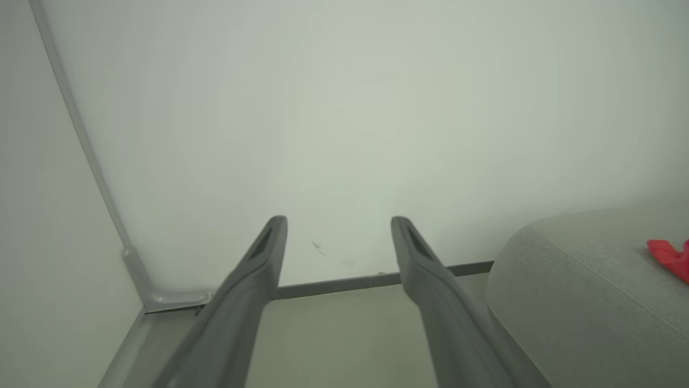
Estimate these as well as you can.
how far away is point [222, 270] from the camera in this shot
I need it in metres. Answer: 0.768
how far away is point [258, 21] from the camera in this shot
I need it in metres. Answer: 0.550
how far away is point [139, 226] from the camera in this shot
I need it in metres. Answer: 0.681
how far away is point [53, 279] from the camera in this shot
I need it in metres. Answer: 0.462
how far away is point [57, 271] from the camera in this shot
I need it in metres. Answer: 0.474
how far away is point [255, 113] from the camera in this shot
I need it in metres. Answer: 0.623
